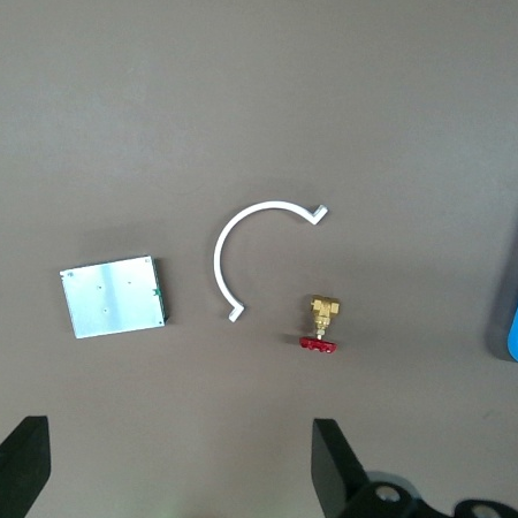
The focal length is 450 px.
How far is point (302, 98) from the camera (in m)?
0.582
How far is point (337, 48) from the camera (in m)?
0.568
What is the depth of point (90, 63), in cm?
59.3
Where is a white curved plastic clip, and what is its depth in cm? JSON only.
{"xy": [275, 205], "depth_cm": 59.5}
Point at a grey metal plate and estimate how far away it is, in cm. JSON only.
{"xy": [114, 297], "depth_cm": 61.2}
